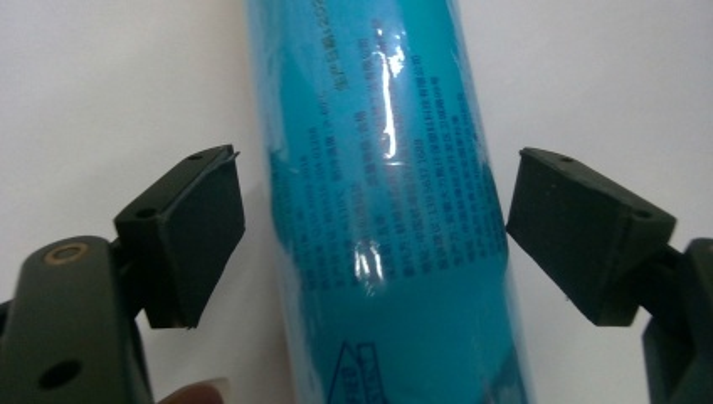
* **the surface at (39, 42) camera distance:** 0.117 m
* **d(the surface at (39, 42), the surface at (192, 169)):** 0.084 m
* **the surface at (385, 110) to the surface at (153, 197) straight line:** 0.054 m
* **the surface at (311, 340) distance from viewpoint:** 0.085 m
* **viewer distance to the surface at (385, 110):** 0.085 m
